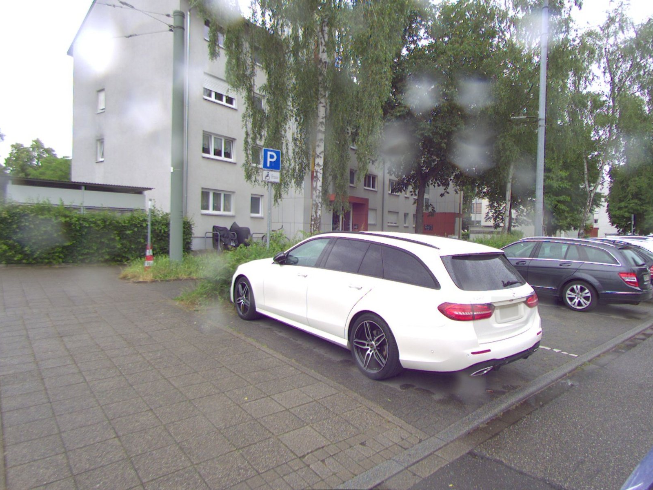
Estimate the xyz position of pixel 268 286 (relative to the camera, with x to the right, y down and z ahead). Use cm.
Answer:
(-83, 58, 593)

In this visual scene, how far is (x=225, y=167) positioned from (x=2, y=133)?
58358mm

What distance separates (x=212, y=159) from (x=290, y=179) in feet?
24.9

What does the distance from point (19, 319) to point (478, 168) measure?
919 inches

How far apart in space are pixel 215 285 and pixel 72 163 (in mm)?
22493

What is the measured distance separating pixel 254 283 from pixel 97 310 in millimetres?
2595

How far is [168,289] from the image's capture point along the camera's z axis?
27.7 feet

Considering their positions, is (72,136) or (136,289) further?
(72,136)

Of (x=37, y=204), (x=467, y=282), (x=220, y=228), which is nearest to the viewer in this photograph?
(x=467, y=282)

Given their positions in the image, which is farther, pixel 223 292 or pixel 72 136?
pixel 72 136

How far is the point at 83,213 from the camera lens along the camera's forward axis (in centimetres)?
1305

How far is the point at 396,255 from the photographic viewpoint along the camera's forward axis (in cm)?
430

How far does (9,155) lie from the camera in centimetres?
6667

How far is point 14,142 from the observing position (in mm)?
67052

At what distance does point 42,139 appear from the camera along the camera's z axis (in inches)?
2758

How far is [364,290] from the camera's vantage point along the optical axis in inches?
172

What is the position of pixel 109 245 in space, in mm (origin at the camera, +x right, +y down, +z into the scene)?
(-6519, 13, 12567)

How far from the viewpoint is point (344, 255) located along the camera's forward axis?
4740 mm

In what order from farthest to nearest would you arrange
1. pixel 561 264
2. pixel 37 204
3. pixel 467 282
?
pixel 37 204 > pixel 561 264 > pixel 467 282

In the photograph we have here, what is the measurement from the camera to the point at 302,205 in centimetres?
2194

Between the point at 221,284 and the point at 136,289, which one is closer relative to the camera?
the point at 221,284

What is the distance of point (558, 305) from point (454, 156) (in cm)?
1715

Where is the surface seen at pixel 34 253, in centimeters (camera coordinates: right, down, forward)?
(-797, 22, 1146)
